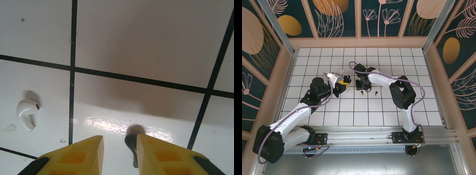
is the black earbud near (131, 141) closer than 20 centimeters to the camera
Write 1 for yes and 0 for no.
1

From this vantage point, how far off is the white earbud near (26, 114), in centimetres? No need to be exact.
About 12 centimeters

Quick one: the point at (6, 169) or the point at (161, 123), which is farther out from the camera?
The point at (6, 169)

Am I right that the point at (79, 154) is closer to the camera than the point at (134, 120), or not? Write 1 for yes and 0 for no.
1

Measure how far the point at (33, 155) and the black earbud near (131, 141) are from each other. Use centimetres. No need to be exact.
About 11 centimeters

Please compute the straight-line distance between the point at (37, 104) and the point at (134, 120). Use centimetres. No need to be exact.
About 9 centimeters

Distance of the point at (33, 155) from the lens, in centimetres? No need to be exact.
About 15 centimeters

